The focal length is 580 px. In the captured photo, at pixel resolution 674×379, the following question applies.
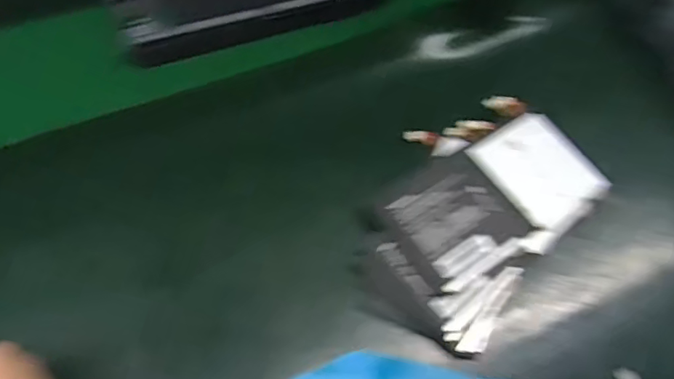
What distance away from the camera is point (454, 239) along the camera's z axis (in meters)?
0.42

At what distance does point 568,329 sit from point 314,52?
0.32m

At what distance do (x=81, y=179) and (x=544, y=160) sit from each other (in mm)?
364

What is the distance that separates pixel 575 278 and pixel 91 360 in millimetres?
381

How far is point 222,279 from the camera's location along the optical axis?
0.42 meters

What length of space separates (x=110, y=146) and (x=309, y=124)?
0.16 metres

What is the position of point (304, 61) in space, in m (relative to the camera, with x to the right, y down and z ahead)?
(-0.029, -0.116, 0.525)

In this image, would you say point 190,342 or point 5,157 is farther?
point 5,157

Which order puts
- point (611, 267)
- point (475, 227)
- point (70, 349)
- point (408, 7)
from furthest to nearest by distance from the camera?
point (408, 7), point (611, 267), point (475, 227), point (70, 349)

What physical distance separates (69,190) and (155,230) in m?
0.07

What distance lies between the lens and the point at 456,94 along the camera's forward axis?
0.49 m

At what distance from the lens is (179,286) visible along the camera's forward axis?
0.42m

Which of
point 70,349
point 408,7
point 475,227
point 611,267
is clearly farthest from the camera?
point 408,7

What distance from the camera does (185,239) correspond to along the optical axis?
17.17 inches

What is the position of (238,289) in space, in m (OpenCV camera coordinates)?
(-0.072, 0.073, 0.423)

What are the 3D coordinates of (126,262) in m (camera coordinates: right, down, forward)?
(-0.152, 0.053, 0.421)

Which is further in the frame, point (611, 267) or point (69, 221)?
point (611, 267)

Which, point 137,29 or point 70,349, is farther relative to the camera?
point 137,29

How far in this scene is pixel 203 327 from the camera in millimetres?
411

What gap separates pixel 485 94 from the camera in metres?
0.49

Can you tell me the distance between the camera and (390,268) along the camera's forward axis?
41.8cm

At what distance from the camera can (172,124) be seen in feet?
1.58

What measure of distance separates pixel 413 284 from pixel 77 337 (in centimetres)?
23.0
